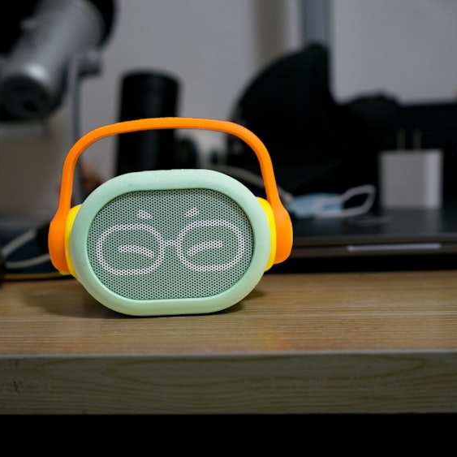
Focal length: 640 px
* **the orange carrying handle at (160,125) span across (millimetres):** 93
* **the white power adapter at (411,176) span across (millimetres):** 46
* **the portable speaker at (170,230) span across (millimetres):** 105
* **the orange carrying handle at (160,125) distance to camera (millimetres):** 278
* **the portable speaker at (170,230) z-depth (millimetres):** 274
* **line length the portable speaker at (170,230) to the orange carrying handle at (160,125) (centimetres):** 4.6
